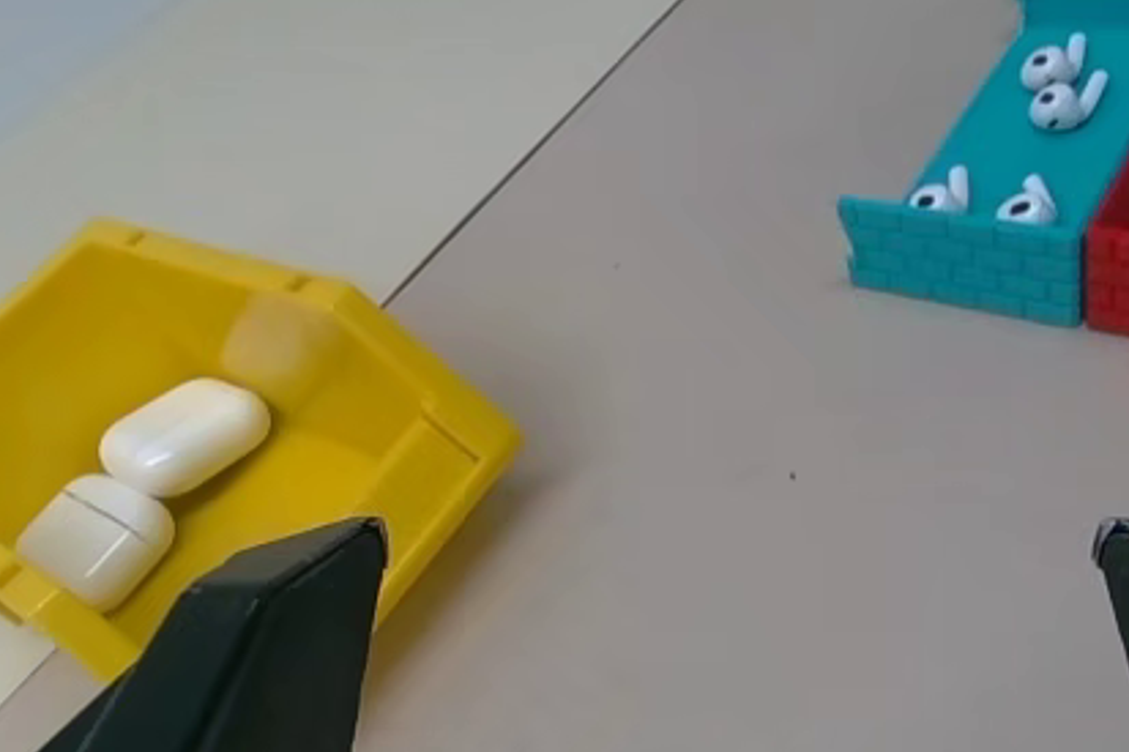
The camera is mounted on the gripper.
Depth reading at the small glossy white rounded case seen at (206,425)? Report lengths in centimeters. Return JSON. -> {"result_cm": 34.7}
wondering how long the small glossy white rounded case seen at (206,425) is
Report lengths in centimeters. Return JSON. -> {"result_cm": 5.0}
